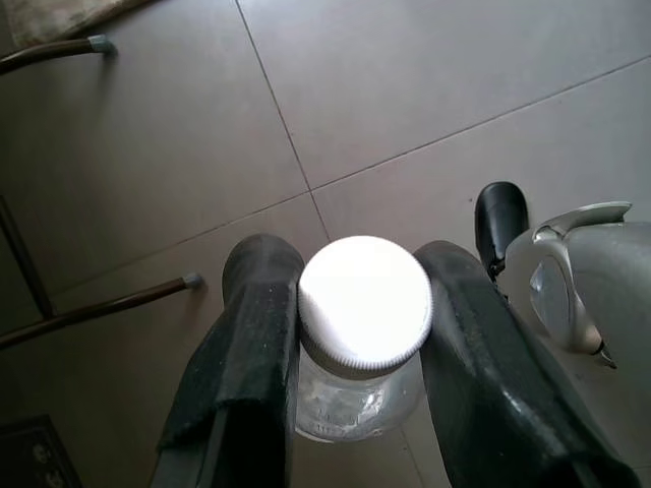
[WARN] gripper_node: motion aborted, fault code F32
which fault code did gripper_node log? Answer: It logged fault code F32.
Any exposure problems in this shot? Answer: Yes, the top of the white lid is blown out while the lower left is quite dark.
Tell me the distance from the viewpoint to the grey tiled floor at 427,93. Answer in centimeters. Answer in a sentence. Answer: It's 61.1 cm away.
Tell me which of the white screw cap at 364,301 and pixel 202,252 is more distant from the lens. Answer in a sentence. Answer: The more distant is pixel 202,252.
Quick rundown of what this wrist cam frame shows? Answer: Two dark gripper fingers are on either side of a clear container with a white lid, seen from above. Grey floor tiles fill the background, with thin metal legs on the left. A silver-grey object with a black part sits on the right.
Would pixel 287,125 be more than 100 cm from the camera in this shot? Write 1 for yes and 0 for no. Answer: 0
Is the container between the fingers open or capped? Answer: Capped
Tell me the distance between pixel 485,133 and the grey tiled floor at 427,93. Answer in centimeters. Answer in a sentence. Answer: The distance is about 10.5 cm.
